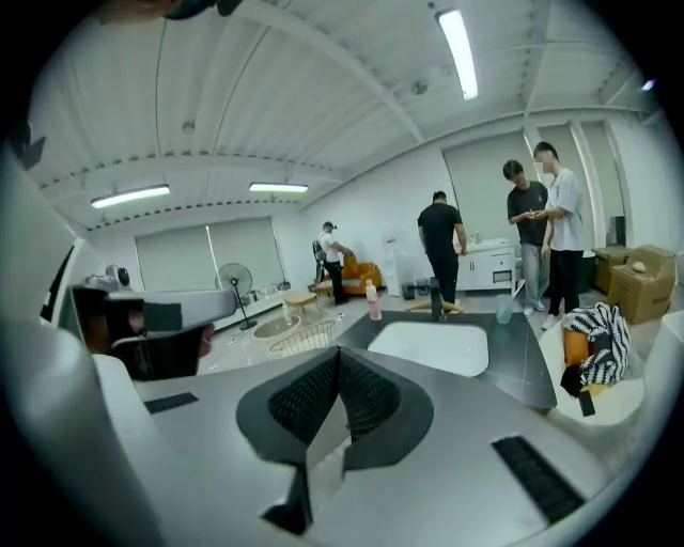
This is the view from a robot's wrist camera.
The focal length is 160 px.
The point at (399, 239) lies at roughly 3.095m from the camera.
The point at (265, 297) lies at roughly 3.914m from the camera.
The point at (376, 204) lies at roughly 3.230m from the camera.
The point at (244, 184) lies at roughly 2.672m from the camera.
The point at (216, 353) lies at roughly 2.107m from the camera.
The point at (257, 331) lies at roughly 1.713m from the camera.
